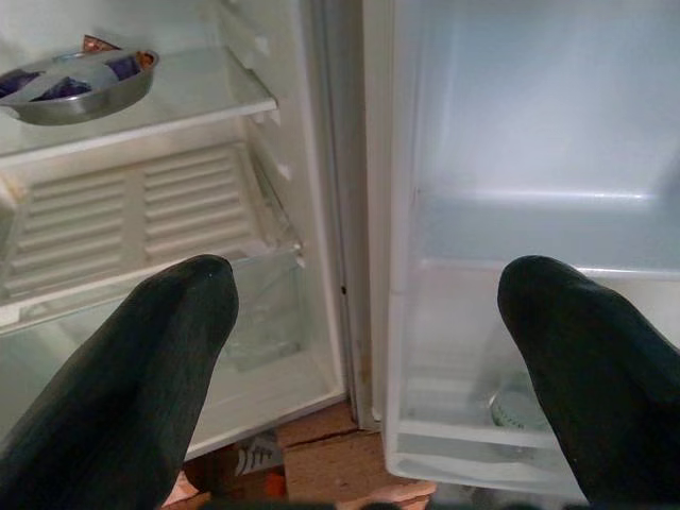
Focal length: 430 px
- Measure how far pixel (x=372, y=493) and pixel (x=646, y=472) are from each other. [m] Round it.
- 0.57 m
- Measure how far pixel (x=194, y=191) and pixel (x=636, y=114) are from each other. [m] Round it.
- 0.46 m
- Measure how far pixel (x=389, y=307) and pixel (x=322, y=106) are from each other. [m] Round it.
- 0.14 m
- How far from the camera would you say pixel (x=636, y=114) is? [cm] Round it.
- 25 cm
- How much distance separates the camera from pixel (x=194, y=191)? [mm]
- 543 mm
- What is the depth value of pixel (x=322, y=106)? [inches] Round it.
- 11 in
